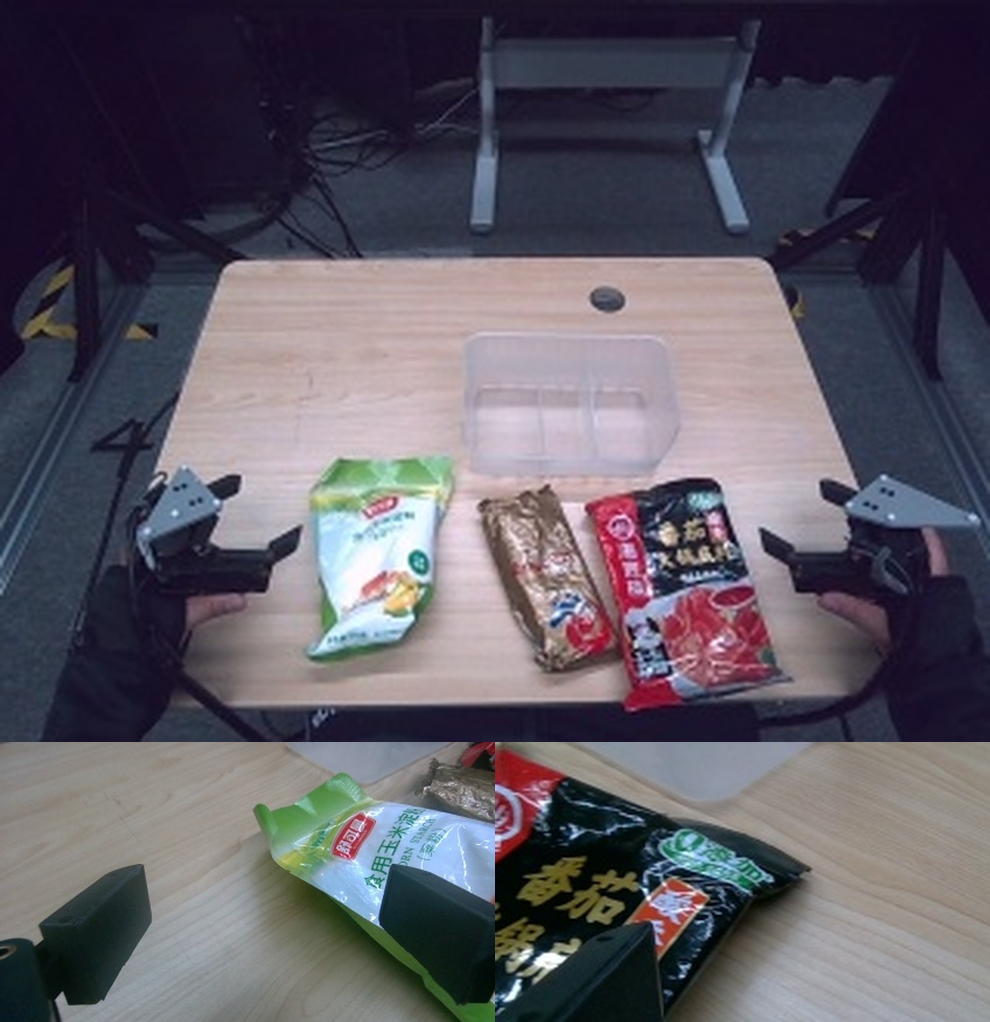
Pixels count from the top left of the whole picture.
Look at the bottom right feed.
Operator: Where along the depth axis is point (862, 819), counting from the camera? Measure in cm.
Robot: 22.6
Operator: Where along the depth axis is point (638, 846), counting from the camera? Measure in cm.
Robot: 17.2
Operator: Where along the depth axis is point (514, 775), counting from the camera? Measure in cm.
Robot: 20.4
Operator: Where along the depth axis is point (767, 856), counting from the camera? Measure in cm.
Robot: 17.9
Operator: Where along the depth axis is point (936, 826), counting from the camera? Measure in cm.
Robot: 22.1
